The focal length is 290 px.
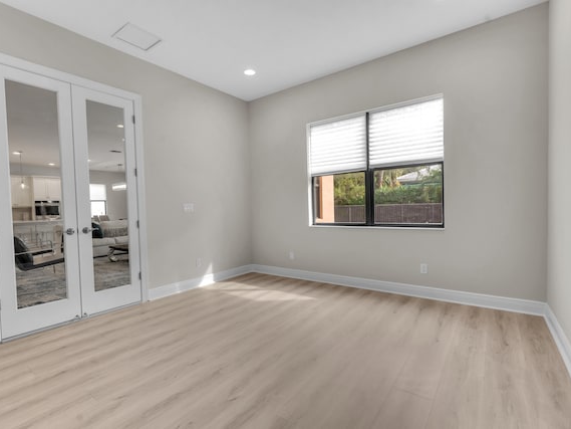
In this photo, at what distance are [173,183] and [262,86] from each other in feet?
7.23

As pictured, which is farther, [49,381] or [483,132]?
[483,132]

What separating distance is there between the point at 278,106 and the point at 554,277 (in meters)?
4.36

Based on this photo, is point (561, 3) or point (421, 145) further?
point (421, 145)

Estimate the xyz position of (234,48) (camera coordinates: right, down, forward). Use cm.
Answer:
(-65, -211, 368)

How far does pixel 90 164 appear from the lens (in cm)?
339

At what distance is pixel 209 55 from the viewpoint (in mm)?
3840

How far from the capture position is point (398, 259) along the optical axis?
12.9ft

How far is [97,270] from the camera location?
3.45 m

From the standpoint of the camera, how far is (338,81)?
174 inches

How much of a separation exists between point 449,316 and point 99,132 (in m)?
4.54

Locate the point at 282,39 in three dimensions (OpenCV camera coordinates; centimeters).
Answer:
(-4, -212, 351)

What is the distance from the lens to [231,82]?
4683 millimetres

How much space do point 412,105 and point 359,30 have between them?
1182 millimetres

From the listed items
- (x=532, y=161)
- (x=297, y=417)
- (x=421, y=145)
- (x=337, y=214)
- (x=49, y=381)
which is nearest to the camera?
(x=297, y=417)

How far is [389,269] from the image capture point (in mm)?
4015

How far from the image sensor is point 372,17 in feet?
10.3

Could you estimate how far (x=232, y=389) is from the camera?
196cm

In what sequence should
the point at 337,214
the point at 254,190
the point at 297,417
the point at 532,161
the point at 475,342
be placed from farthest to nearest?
the point at 254,190, the point at 337,214, the point at 532,161, the point at 475,342, the point at 297,417

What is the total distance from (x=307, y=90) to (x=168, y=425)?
462 centimetres

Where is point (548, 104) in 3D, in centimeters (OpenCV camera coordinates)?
(268, -112, 295)

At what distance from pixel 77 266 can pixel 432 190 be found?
4.39 metres
